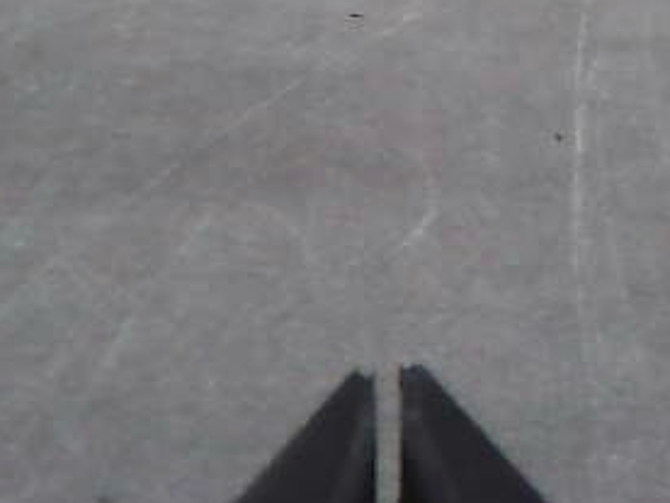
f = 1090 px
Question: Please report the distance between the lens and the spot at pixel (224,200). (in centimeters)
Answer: Around 34.5 cm.

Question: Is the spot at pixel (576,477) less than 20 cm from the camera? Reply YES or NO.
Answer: NO.

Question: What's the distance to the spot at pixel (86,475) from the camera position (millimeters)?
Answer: Around 261 mm.

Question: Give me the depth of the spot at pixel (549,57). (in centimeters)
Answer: Around 42.9 cm.

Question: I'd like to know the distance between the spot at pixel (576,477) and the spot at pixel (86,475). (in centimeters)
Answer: Around 11.4 cm.

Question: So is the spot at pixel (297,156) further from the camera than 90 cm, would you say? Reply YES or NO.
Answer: NO.

